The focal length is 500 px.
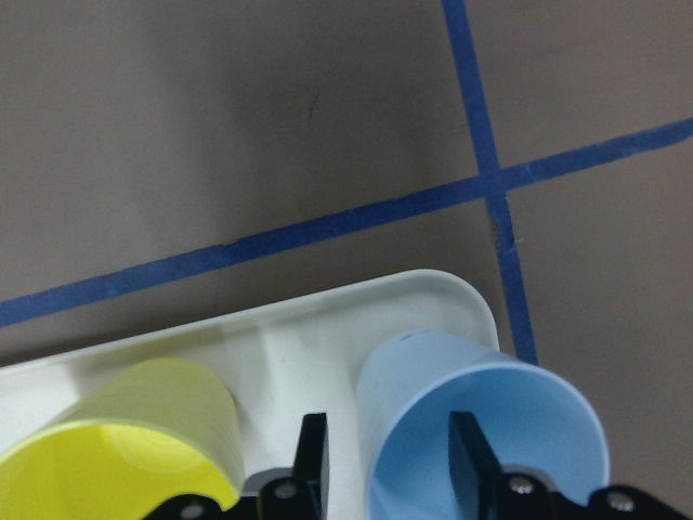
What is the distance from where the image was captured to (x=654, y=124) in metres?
0.237

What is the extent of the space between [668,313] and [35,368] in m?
0.293

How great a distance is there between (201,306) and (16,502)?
9.3cm

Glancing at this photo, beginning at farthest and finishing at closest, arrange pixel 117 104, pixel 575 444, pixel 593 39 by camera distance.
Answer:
pixel 593 39
pixel 117 104
pixel 575 444

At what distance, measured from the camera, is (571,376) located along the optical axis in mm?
248

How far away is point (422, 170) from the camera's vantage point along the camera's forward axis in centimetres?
22.3

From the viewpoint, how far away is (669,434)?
260 millimetres

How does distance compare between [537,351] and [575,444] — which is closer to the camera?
[575,444]

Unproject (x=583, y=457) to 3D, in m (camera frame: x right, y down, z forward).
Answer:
(0.080, 0.067, 0.173)

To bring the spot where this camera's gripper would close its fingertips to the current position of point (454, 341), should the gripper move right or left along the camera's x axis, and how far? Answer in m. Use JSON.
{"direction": "right", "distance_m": 0.030}

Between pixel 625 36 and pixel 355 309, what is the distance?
0.575 ft

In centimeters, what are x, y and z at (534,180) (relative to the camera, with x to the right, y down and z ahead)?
(8.5, -3.8, 23.2)

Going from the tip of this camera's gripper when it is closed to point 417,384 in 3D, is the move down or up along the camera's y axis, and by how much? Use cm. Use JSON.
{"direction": "up", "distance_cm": 1.9}

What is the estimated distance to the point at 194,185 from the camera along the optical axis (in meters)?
0.210

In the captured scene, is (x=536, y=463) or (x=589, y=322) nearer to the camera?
(x=536, y=463)

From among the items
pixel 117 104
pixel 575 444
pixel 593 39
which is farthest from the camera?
pixel 593 39

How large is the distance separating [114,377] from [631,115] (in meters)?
0.254

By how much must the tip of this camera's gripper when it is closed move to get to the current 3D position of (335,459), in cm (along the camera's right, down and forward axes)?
(-1.9, 3.4, 7.2)

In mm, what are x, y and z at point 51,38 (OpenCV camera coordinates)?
(-116, -87, 195)

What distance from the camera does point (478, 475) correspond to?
4.75 inches

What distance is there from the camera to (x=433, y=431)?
210mm

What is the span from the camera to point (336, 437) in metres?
0.231

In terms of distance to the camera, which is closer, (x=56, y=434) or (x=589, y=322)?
(x=56, y=434)

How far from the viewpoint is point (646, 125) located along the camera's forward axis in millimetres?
236

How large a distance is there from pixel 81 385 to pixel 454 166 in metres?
0.185

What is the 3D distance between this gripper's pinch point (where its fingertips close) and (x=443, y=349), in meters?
0.046

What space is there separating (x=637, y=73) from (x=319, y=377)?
0.665 feet
